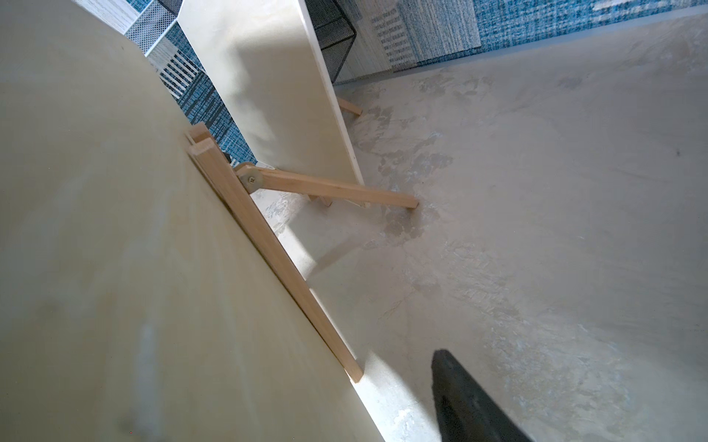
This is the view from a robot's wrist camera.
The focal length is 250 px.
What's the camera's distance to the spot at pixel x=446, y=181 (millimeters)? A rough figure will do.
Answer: 337
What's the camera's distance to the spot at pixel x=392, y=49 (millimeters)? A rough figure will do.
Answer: 525
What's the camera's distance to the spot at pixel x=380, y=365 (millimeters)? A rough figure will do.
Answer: 280
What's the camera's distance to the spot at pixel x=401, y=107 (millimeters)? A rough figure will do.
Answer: 469
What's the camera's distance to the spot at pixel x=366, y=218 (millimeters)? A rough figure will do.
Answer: 396
